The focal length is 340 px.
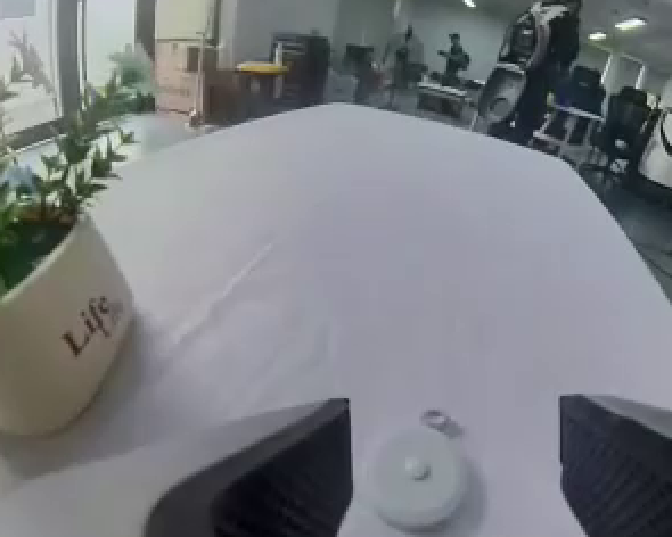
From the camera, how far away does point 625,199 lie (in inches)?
107.57

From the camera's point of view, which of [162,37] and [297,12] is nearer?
[162,37]

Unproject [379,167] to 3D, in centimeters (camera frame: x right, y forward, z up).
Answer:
(6.0, 50.0, 15.1)

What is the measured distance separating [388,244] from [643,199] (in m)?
4.339

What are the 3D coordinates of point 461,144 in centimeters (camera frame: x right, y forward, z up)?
(26.4, 68.6, 27.6)

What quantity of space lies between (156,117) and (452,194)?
12.999 feet

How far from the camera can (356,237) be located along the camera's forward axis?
33.1 cm

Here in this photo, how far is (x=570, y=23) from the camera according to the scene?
169.5 centimetres

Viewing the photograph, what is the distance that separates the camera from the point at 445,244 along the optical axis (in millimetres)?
331

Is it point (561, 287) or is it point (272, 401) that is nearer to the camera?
point (272, 401)

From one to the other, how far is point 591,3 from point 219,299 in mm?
6538

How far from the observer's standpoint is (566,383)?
193 mm

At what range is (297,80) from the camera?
4167 mm

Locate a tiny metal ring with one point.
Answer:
[436,422]

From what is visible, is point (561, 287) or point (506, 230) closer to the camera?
point (561, 287)

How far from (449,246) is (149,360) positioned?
0.267m

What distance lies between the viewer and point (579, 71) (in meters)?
2.578

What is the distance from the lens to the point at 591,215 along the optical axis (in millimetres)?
435
